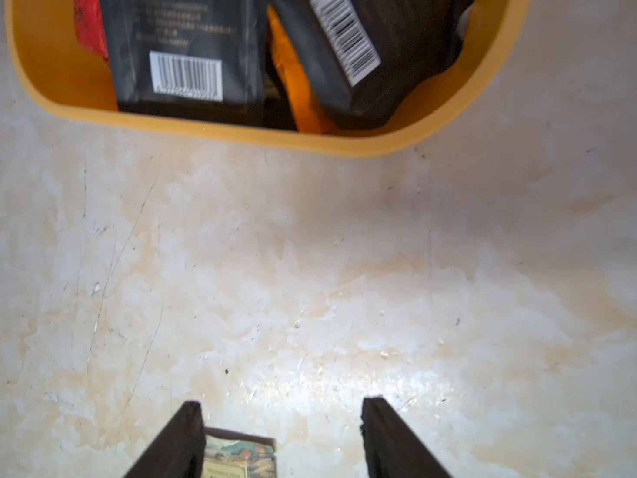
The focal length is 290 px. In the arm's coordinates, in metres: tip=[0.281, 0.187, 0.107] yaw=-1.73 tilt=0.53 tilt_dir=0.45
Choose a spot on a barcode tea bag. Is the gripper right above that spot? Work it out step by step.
Barcode tea bag: at (186, 49)
Spot straight below the gripper: (330, 336)
Offset right in the picture ≈ -0.057 m
Offset up in the picture ≈ 0.140 m
Picture right, in the arm's axes = (cos(yaw), sin(yaw)) = (cos(-1.73), sin(-1.73)) = (-0.159, -0.987)
Picture up, in the arm's axes = (-sin(yaw), cos(yaw)) = (0.987, -0.159)
Move = offset right · picture right + offset up · picture up = -0.057 · (-0.159, -0.987) + 0.140 · (0.987, -0.159) = (0.147, 0.034) m
Goal = tip + move = (0.281, 0.187) + (0.147, 0.034) = (0.428, 0.221) m
Distance to move = √(0.147² + 0.034²) = 0.151 m
Lined up (within 0.02 m)? 0.151 ≥ 0.02, so no
